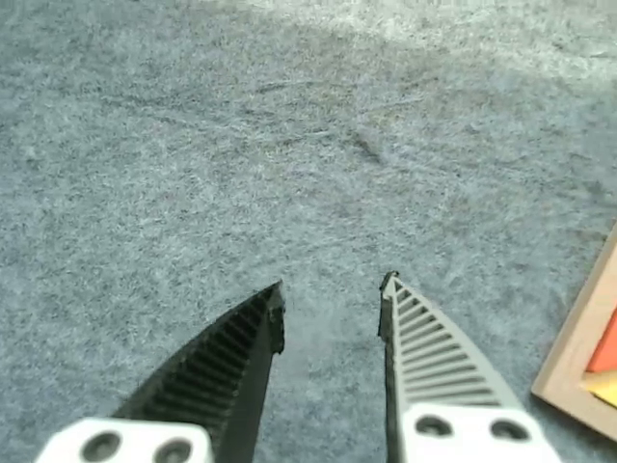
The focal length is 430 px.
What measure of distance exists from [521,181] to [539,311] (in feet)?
0.17

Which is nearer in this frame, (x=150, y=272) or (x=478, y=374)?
(x=478, y=374)

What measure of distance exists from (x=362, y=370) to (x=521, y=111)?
12.4 cm

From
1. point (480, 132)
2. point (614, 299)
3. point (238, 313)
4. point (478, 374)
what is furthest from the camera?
point (480, 132)

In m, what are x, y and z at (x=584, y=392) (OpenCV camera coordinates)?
(0.097, 0.056, 0.153)

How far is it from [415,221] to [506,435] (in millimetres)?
108

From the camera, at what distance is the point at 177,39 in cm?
19.4

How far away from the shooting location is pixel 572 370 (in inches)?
6.06

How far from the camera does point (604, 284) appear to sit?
15.9cm

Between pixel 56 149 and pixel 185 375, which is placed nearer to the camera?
pixel 185 375

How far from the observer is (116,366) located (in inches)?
6.50

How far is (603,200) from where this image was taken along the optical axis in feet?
0.57

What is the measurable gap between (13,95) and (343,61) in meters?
0.15

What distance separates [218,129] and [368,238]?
0.258ft

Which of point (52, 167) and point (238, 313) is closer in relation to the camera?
point (238, 313)

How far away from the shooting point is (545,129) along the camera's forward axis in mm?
180

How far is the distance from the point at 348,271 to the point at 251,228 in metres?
0.04

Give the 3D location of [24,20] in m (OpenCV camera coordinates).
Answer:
(-0.132, -0.098, 0.201)

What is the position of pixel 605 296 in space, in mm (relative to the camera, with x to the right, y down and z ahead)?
(108, 23, 159)

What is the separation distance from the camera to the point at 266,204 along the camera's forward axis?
0.18m

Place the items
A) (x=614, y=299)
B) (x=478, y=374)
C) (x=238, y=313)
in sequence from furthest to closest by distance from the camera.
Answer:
(x=614, y=299) → (x=238, y=313) → (x=478, y=374)

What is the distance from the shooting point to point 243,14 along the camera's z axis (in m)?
0.20

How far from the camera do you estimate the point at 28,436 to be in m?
0.16
